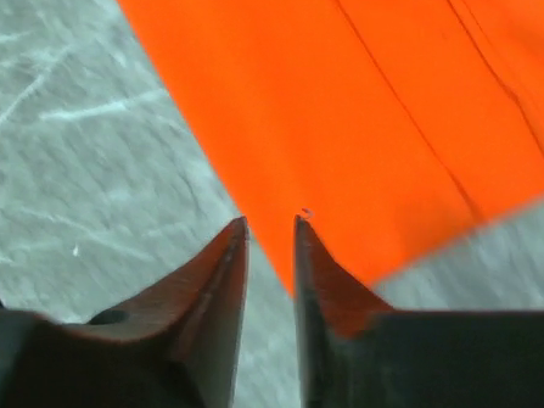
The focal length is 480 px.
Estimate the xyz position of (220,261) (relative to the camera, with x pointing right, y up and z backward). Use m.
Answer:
(-0.011, -0.013, -0.109)

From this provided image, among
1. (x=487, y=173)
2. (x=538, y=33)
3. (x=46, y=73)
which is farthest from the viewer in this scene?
(x=46, y=73)

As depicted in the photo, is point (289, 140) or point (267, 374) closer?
point (289, 140)

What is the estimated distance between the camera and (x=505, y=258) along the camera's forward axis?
23.5cm

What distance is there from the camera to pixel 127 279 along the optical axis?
0.296m

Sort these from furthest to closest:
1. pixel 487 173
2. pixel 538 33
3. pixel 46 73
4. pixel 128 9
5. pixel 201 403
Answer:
pixel 46 73 > pixel 128 9 > pixel 487 173 > pixel 538 33 > pixel 201 403

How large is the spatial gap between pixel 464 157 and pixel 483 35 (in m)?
0.057

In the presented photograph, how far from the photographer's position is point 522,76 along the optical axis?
0.694 ft

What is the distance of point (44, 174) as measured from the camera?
0.294 metres

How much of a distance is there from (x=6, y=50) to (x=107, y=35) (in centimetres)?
6.9

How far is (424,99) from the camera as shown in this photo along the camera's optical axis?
0.739 feet

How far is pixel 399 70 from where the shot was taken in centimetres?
22.5

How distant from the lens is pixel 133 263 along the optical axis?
0.292 meters

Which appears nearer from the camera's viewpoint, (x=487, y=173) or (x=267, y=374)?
(x=487, y=173)

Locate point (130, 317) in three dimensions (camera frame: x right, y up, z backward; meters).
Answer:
(-0.022, -0.018, -0.078)

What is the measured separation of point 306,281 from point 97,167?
0.719ft

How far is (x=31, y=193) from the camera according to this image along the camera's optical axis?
0.300 m

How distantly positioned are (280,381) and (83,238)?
0.146m

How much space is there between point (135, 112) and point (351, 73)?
4.82 inches

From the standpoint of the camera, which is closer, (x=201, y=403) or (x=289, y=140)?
(x=201, y=403)

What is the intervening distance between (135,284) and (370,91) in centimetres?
17.9

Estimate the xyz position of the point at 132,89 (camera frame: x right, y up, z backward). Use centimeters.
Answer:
(-7.8, 6.4, -26.6)

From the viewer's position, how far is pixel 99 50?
0.871 feet
